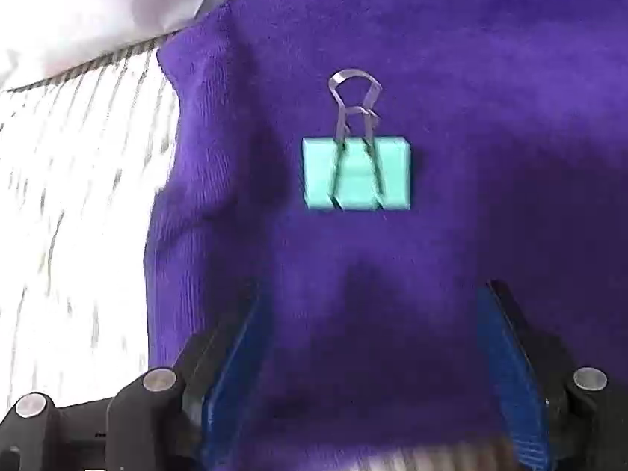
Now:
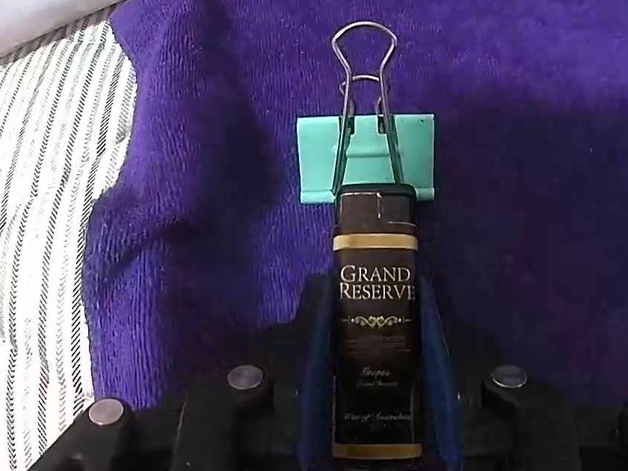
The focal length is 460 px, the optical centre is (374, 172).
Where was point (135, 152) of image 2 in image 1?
[183, 160]
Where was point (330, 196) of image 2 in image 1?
[328, 201]
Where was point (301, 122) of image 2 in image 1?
[307, 142]
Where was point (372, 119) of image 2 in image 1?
[361, 143]
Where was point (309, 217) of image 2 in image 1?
[315, 214]
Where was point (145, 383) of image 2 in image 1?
[190, 320]
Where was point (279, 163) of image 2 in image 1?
[294, 173]
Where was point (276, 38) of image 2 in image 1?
[292, 75]
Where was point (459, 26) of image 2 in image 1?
[440, 66]
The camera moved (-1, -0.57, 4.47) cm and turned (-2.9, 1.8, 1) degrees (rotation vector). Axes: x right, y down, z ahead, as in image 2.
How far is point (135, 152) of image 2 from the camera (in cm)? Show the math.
Same point in image 1: (183, 160)
Lens distortion: too large to triangulate
Depth by eye ~ 11.7 cm
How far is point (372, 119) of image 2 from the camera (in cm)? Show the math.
Same point in image 1: (361, 143)
Lens distortion: small
With the camera's turn undone = (361, 143) rotated by (2.9, -1.8, -1) degrees = (346, 120)
Shift in x = 346 - 372 = -26 px
Pixels from centre = 346 - 374 = -28 px
Depth = (focal length * move right - pixels from centre * move ahead) / shift = (460 * (-1) - (-28) * 4.47) / (-26) = (-460 - (-125.16)) / (-26) = -334.84 / (-26) = 12.9 cm
